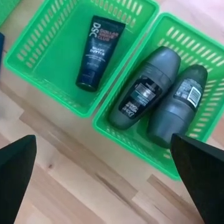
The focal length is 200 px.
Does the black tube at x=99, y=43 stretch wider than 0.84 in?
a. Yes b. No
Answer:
a.
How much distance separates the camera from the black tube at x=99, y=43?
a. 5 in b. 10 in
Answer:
b.
